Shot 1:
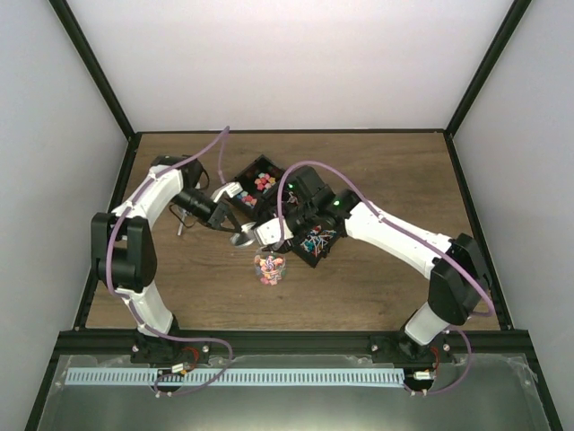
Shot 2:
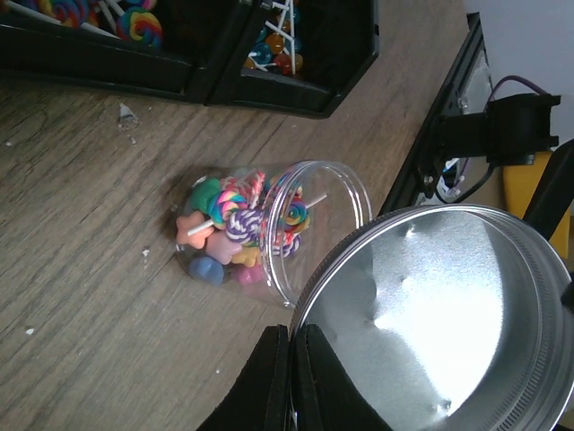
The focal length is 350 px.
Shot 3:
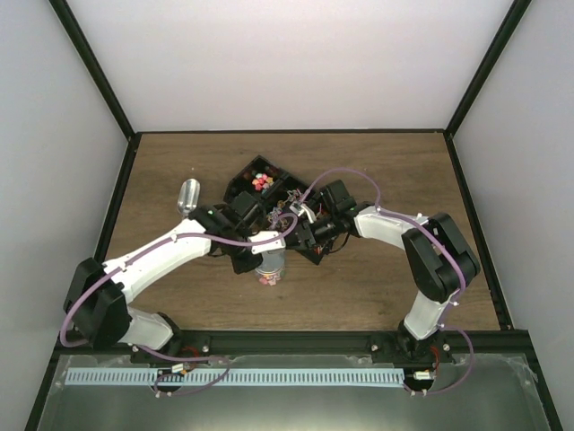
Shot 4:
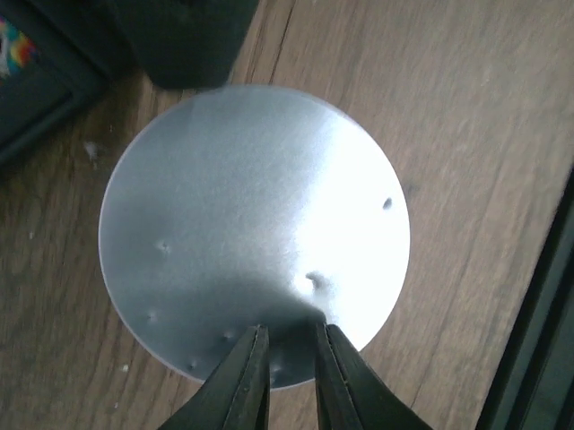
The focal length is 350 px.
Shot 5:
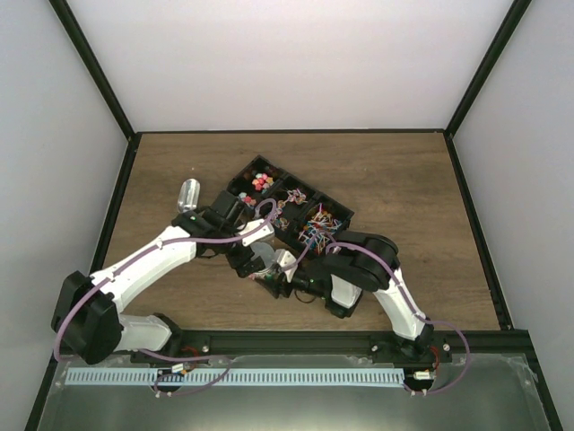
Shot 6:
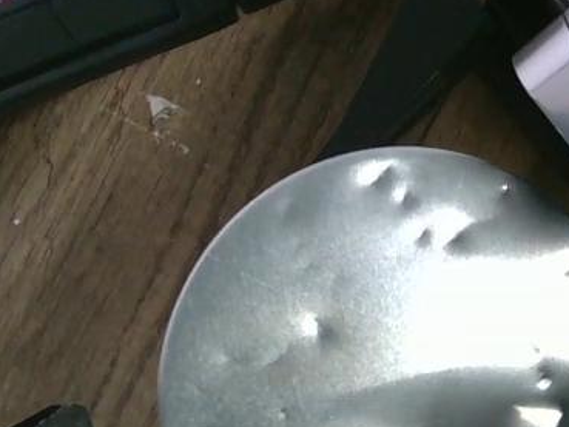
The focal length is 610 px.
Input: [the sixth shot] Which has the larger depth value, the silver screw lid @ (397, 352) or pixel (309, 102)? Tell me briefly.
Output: I'd go with pixel (309, 102).
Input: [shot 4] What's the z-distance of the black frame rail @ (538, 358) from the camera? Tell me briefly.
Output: 0.21 m, roughly.
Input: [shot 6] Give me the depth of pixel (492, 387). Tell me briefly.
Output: Pixel (492, 387) sits about 0.10 m away.
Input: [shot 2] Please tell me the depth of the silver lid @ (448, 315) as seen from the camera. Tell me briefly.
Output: The silver lid @ (448, 315) sits about 0.12 m away.
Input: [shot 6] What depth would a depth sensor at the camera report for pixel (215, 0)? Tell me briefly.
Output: Estimated at 0.17 m.
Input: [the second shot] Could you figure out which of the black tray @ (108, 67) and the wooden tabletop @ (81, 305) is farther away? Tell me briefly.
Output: It's the wooden tabletop.
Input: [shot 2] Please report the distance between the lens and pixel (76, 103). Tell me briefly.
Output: About 0.19 m.
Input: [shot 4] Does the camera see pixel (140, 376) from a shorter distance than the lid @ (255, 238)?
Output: no
